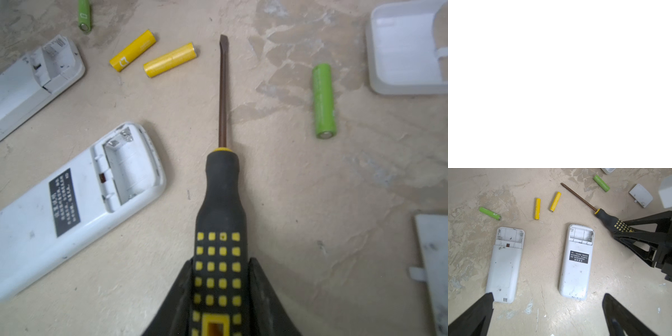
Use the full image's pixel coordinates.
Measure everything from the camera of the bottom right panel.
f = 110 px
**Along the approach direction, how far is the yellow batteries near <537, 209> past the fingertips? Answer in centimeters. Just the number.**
17.4

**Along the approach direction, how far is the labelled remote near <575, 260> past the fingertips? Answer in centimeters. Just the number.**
11.4

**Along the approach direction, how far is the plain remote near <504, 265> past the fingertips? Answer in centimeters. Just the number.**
10.3

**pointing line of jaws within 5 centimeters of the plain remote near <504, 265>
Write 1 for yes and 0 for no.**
0

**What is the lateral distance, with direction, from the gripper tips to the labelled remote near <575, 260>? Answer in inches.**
2.3 to the right

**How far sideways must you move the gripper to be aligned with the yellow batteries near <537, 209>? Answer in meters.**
0.018 to the left

